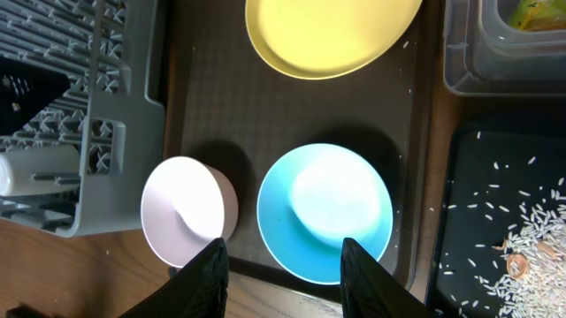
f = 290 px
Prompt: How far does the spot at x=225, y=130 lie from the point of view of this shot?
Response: 34.7 cm

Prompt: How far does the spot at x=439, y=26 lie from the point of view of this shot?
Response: 25.6 cm

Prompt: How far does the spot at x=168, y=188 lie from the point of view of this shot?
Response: 34.5 cm

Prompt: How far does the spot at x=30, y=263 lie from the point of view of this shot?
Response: 50.5 cm

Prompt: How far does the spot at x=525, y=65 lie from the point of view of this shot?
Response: 22.0 cm

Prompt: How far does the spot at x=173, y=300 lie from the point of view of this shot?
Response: 6.2 cm

